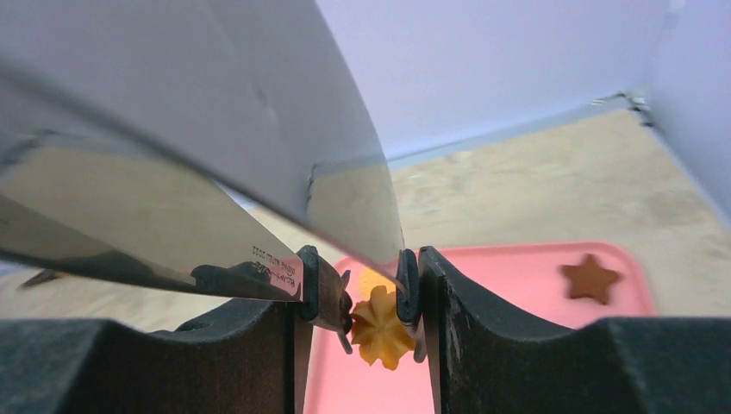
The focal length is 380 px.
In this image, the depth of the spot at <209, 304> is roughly 46 cm.
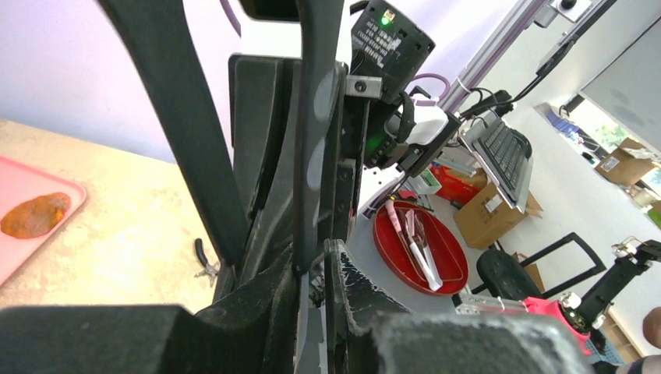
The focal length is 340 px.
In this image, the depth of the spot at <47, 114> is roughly 65 cm.
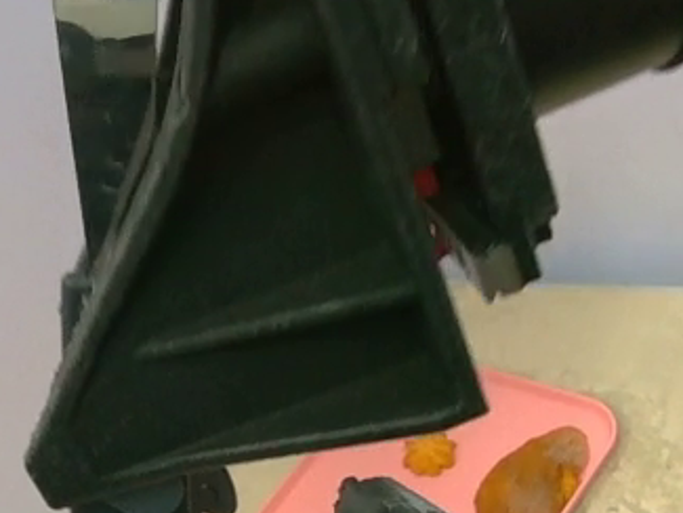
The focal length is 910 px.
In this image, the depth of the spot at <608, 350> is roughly 76 cm.
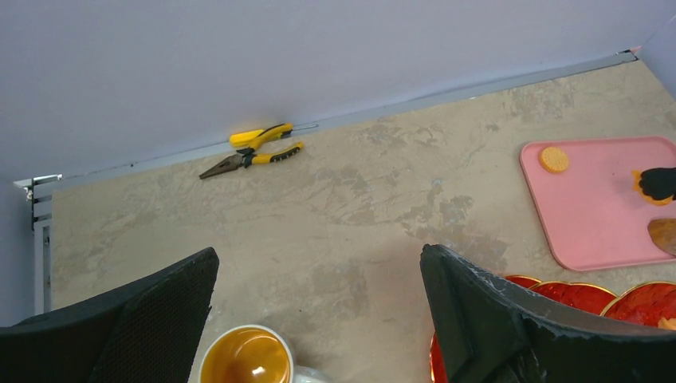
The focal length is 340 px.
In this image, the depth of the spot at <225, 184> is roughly 51 cm.
